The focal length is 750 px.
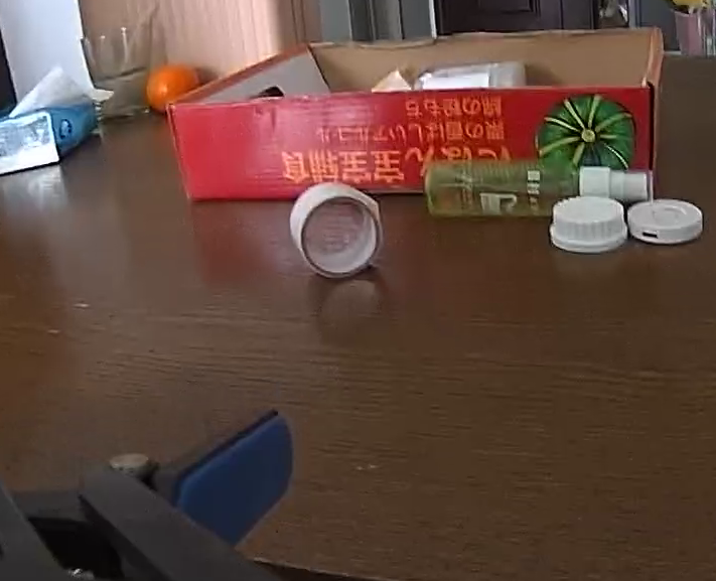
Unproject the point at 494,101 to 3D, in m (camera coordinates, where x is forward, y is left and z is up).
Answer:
(0.414, -0.076, 0.108)

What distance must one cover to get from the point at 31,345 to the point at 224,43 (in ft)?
1.927

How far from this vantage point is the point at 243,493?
0.365 feet

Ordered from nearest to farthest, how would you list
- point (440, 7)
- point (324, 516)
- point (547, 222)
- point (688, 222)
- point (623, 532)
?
point (623, 532), point (324, 516), point (688, 222), point (547, 222), point (440, 7)

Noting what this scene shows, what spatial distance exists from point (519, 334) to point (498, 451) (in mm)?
76

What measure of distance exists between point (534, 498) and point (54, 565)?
17.6 cm

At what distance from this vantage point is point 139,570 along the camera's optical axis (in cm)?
7.6

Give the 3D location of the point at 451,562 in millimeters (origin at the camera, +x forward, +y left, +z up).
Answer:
(204, -24, -78)

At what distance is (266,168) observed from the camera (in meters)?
0.495

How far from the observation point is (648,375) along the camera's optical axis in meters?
0.263

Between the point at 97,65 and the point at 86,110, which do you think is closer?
the point at 86,110

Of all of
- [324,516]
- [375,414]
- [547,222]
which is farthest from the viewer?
[547,222]

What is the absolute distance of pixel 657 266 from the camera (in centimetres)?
33.8

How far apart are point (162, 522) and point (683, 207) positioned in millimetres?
358

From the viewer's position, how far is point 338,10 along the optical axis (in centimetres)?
364.5

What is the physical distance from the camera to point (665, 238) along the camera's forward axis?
354 millimetres

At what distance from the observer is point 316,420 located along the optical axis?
0.911 feet

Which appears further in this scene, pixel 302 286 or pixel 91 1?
pixel 91 1

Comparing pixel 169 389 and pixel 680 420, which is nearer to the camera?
pixel 680 420

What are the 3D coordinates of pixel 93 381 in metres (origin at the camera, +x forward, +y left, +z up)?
(0.328, 0.123, -0.042)

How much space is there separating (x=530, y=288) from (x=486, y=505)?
14.3 cm

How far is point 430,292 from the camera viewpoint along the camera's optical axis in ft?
1.161

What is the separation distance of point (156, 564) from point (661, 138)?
20.75 inches
